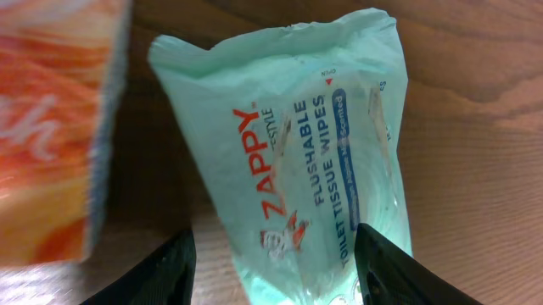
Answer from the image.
[request] is the camera less than 10 cm away from the spot at pixel (x=128, y=182)
[A] Yes [B] No
[reply] A
[request] Depth estimate for the spot at pixel (x=215, y=26), please.
[A] 9.3 cm [B] 14.6 cm
[reply] A
[request] Give me the depth of the spot at pixel (x=520, y=163).
[A] 41.1 cm [B] 19.7 cm [C] 179.4 cm [D] 85.9 cm
[reply] B
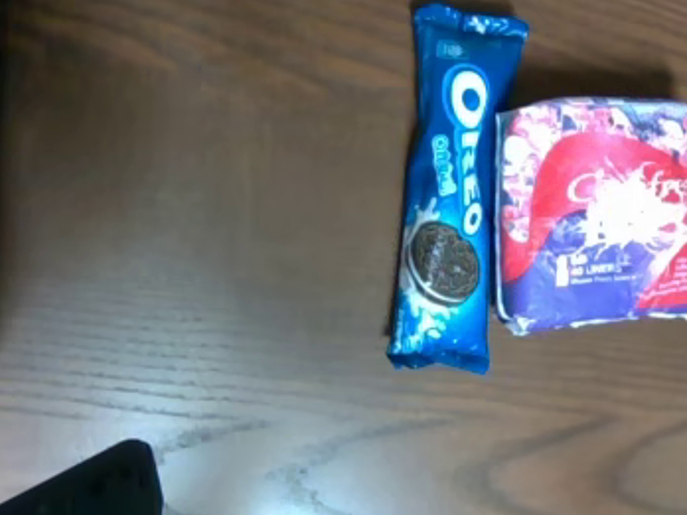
[request] is the camera less than 60 cm away from the spot at pixel (x=490, y=296)
[A] No [B] Yes
[reply] B
[request] Depth estimate for the spot at pixel (x=636, y=152), please.
[A] 7.0 cm [B] 14.9 cm [C] 68.3 cm [D] 31.9 cm
[reply] D
[request] Give me the depth of the spot at pixel (x=251, y=356).
[A] 57.6 cm [B] 92.6 cm [C] 22.3 cm [D] 35.8 cm
[reply] D
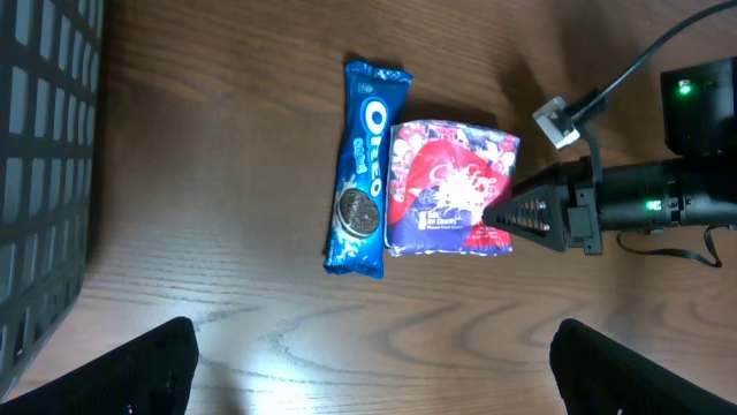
[request] is the camera less than 20 cm away from the spot at pixel (x=317, y=151)
[A] Yes [B] No
[reply] B
[request] Depth estimate for the spot at pixel (x=571, y=366), please.
[A] 3.6 cm [B] 8.7 cm [C] 5.6 cm
[reply] B
[request] Give me the depth of the spot at pixel (x=509, y=340).
[A] 45.3 cm [B] 23.1 cm
[reply] A
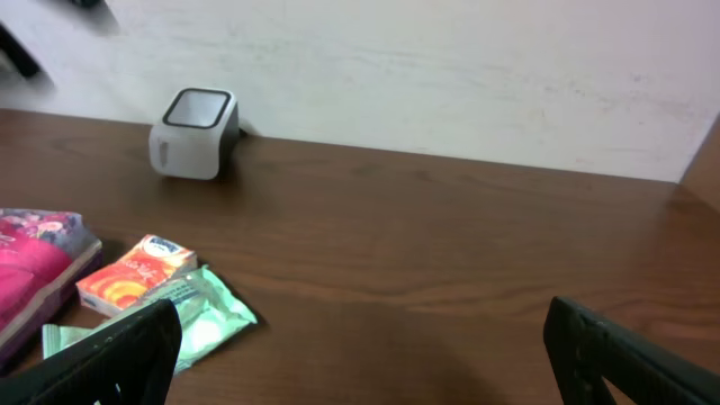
[request] is the camera less than 57 cm away from the spot at pixel (x=59, y=298)
[A] No [B] Yes
[reply] B
[request] Depth estimate for the spot at pixel (x=593, y=231), please.
[A] 27.4 cm [B] 44.5 cm [C] 72.5 cm
[reply] B
[request] Give me the depth of the spot at pixel (x=377, y=151).
[A] 84.9 cm [B] 58.8 cm
[reply] B
